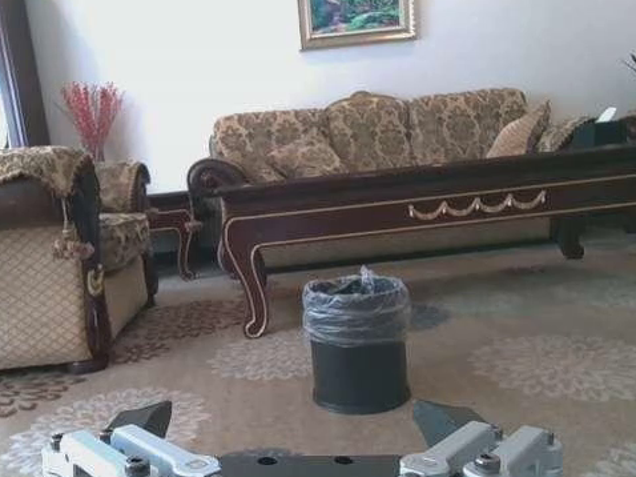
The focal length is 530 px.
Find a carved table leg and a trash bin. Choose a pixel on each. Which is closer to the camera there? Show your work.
Carved table leg: pixel (571, 227), depth ≈ 238.4 cm
Trash bin: pixel (354, 316), depth ≈ 109.5 cm
Comparison: 109.5 < 238.4
Answer: trash bin
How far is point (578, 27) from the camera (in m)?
3.550
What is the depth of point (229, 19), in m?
3.503
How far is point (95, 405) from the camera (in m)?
1.341
